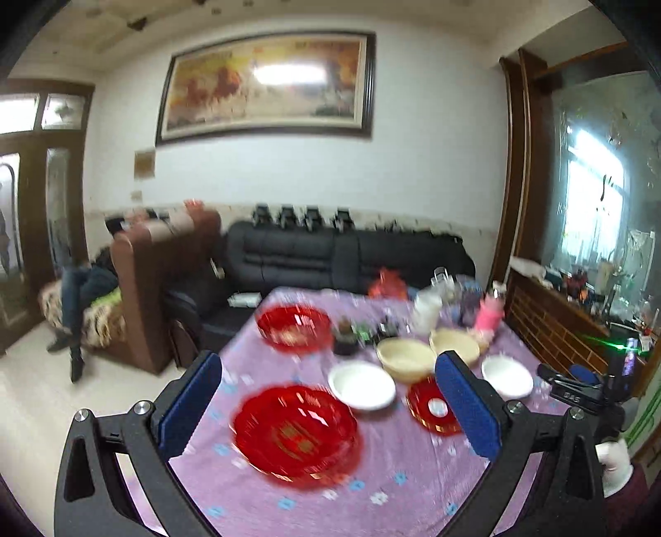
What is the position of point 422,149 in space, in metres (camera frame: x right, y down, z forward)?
(0.704, -0.975, 1.661)

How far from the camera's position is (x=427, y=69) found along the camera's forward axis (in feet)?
4.606

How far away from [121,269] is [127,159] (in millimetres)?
1670

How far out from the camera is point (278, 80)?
59.92 inches

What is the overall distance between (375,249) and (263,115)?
1.342 m

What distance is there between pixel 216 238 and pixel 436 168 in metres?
1.783

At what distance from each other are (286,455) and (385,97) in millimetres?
2104

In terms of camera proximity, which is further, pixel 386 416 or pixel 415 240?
pixel 415 240

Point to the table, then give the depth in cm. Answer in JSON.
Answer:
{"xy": [413, 487], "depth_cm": 28.2}

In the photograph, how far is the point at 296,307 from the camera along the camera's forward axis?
29.46 inches

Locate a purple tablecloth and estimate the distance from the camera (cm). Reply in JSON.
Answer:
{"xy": [397, 462], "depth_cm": 33.4}

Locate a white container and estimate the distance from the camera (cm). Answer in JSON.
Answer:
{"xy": [426, 310], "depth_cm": 70.0}

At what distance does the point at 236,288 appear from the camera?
1.709 metres

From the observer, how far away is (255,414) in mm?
389

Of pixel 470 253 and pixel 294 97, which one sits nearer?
pixel 294 97

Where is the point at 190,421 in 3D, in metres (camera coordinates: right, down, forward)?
(-0.051, 0.053, 0.073)

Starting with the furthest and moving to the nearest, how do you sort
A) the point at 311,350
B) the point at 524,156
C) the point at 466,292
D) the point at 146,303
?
the point at 524,156, the point at 146,303, the point at 466,292, the point at 311,350

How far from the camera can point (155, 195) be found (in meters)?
1.891

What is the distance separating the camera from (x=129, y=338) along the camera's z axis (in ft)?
3.882

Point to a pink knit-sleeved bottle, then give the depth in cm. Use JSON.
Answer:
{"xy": [488, 319], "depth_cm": 66.2}

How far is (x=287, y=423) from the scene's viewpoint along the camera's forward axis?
0.400 m
